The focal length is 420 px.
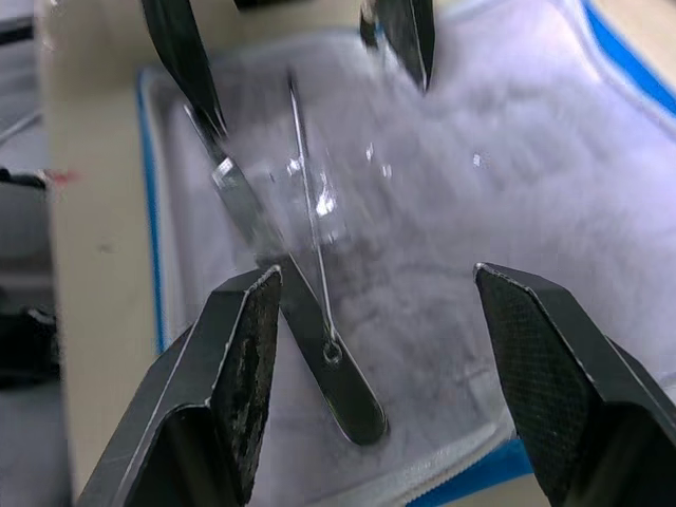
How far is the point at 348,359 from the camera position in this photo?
0.112 metres

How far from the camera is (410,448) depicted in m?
0.102

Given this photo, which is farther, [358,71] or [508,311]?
[358,71]

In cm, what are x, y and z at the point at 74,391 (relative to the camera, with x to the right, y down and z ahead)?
(-7.0, 3.7, 10.8)

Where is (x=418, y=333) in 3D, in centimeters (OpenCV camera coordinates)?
(2.3, 2.3, 11.5)

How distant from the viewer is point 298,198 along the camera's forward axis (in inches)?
5.40

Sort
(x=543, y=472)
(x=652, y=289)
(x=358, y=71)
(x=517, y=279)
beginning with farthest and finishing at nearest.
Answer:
(x=358, y=71), (x=652, y=289), (x=517, y=279), (x=543, y=472)

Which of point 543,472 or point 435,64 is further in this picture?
point 435,64

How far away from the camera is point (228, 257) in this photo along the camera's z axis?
0.411 feet

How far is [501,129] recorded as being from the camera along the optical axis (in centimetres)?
15.2

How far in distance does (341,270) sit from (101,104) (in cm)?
11.9

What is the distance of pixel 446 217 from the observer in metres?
0.133

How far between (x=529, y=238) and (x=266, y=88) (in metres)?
0.111

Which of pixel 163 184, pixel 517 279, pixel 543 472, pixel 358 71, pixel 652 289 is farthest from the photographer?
pixel 358 71

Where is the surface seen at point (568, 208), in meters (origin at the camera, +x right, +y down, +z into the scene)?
(0.076, -0.014, 0.135)

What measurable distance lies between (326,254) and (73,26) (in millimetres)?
165

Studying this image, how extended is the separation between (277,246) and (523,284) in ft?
0.239

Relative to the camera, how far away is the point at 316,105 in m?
0.158

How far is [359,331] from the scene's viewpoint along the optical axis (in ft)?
0.379

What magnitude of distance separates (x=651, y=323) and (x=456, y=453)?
6.8 centimetres

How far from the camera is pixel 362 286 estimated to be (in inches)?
4.79

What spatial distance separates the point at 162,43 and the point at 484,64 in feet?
0.405
